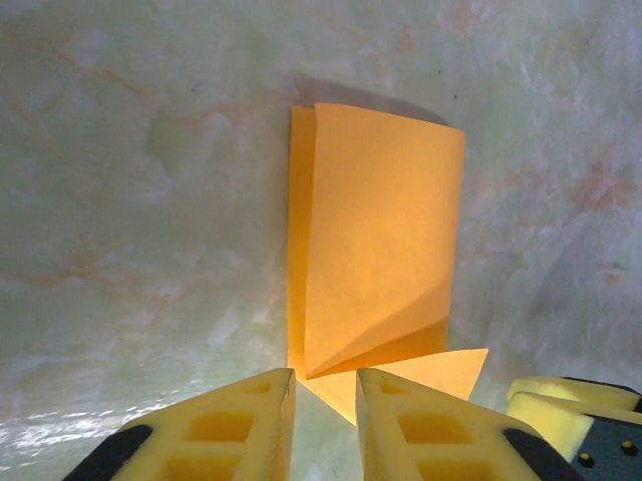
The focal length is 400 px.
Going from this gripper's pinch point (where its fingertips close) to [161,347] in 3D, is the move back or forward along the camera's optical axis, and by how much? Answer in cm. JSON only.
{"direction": "forward", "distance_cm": 3.1}

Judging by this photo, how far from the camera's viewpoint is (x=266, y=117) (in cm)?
14.1

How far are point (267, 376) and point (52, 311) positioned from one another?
68mm

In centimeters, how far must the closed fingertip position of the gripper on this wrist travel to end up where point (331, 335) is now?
6.2

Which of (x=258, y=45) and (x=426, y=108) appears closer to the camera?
(x=258, y=45)

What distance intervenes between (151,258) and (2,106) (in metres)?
0.054

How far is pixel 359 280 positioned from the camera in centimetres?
16.3

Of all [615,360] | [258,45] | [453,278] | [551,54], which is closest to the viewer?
[258,45]

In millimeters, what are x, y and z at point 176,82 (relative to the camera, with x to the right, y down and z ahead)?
(-45, -49, 122)

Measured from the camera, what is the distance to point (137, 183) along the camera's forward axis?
0.118 meters

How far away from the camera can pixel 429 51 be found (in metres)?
0.190

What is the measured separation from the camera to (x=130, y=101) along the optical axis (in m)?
0.115

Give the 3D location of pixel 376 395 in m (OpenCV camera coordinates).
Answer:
(0.011, 0.030, 0.076)

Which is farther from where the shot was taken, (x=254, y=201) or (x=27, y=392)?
(x=254, y=201)

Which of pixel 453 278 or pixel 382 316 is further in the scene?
pixel 453 278

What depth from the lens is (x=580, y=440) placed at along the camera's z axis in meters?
0.173

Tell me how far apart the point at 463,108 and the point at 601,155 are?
0.197 m

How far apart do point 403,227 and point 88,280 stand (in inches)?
4.83

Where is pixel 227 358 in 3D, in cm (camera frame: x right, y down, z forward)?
(-3.4, 4.2, 14.1)

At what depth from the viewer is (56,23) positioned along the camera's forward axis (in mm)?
103

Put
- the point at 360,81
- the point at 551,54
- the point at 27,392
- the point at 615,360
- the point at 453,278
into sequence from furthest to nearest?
1. the point at 615,360
2. the point at 551,54
3. the point at 453,278
4. the point at 360,81
5. the point at 27,392

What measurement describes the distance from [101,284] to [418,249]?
13.0 cm

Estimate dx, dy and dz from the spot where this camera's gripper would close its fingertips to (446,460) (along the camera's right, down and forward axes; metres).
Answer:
(0.018, 0.003, -0.037)

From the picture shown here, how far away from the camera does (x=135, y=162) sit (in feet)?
0.385

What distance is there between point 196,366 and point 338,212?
7.6 cm

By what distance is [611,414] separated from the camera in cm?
18.0

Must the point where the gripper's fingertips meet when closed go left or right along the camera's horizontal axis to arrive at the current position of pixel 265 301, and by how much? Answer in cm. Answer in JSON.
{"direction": "left", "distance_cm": 2.2}
